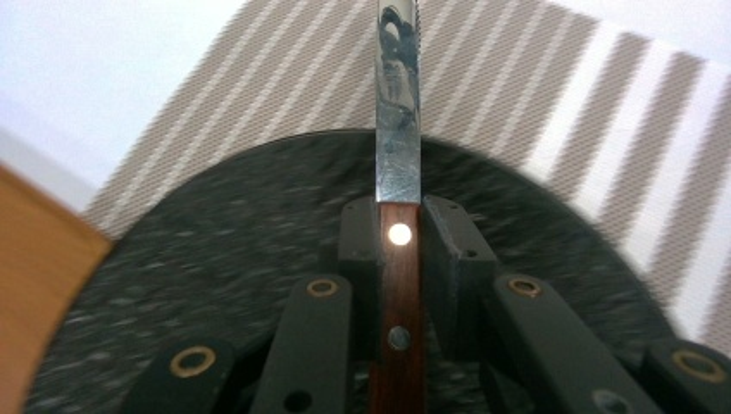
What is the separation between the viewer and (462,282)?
7.2cm

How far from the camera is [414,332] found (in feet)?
0.276

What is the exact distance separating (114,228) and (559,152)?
187 mm

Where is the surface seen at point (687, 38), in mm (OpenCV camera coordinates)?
(139, -73, 161)

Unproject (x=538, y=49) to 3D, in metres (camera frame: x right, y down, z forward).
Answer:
(0.077, -0.070, 0.165)

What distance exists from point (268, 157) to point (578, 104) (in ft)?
0.423

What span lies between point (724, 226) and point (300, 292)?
162mm

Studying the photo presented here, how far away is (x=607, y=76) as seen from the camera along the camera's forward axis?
6.25 inches

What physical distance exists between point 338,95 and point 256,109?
0.038 meters

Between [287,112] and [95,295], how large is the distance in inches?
3.95

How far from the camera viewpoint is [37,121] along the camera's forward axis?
6.83 inches

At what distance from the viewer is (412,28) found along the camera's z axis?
0.107 meters

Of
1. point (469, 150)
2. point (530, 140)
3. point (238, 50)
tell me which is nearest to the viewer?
point (469, 150)

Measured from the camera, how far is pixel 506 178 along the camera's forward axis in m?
0.125

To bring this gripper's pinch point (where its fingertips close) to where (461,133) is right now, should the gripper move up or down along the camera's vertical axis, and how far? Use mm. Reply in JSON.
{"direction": "up", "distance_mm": 37}

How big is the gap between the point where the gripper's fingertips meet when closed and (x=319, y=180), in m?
0.038

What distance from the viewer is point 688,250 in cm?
13.8

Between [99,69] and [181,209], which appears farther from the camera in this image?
[99,69]

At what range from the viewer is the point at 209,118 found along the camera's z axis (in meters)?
0.168

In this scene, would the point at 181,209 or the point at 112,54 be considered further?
the point at 112,54

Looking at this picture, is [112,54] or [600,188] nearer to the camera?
[600,188]

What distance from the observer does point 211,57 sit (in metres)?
0.177

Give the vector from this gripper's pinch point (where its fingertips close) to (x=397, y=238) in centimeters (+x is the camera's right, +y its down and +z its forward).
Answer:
(-0.1, 0.1, -2.2)

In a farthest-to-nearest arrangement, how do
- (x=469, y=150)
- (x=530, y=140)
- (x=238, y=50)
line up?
(x=238, y=50), (x=530, y=140), (x=469, y=150)

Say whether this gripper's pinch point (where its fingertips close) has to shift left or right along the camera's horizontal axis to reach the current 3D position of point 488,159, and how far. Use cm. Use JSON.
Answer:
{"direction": "right", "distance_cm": 3.3}

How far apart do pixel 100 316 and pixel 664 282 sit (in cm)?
20.0

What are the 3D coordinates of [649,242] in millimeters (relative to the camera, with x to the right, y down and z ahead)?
(107, 13, 140)
